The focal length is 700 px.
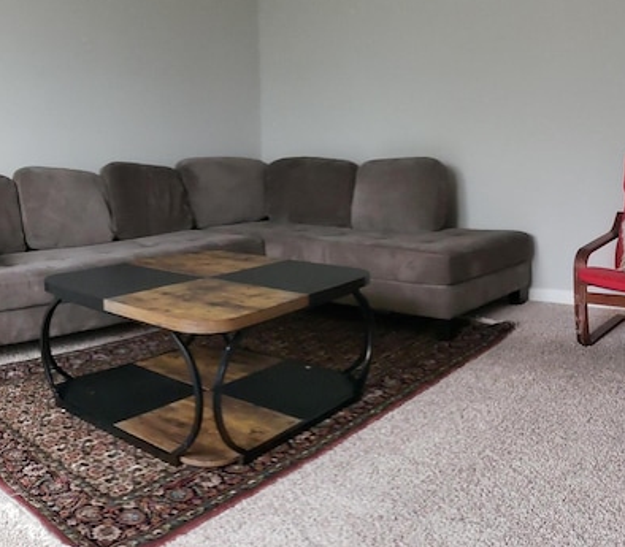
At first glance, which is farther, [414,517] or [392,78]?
[392,78]

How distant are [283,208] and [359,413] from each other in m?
2.39

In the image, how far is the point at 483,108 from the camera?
4163 millimetres

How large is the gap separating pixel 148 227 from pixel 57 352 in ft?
3.64

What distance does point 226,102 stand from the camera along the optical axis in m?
5.03

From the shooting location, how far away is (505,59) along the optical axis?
159 inches

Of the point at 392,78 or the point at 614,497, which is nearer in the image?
the point at 614,497

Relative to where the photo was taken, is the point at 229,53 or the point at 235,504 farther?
the point at 229,53

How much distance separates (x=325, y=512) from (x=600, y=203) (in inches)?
107

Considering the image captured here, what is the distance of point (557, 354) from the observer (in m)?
3.13

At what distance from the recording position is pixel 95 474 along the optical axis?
6.60 ft

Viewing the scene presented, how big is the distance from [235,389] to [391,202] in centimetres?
188

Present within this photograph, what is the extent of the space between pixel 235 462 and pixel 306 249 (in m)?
1.92

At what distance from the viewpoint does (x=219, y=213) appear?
14.7 feet

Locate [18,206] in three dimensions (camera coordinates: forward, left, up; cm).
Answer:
(363, 157, 35)

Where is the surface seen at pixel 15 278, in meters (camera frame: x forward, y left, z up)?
(2.96, 1.28, -0.02)

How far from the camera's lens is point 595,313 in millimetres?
3912

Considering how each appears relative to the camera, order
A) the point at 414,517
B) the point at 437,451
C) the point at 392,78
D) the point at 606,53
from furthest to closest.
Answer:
the point at 392,78, the point at 606,53, the point at 437,451, the point at 414,517

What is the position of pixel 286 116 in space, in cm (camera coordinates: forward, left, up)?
(513, 20, 117)

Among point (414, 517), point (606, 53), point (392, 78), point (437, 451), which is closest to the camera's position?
point (414, 517)

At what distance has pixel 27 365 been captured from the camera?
2969 millimetres

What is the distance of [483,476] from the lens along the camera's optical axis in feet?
6.67

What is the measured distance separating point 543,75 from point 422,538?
9.78 feet
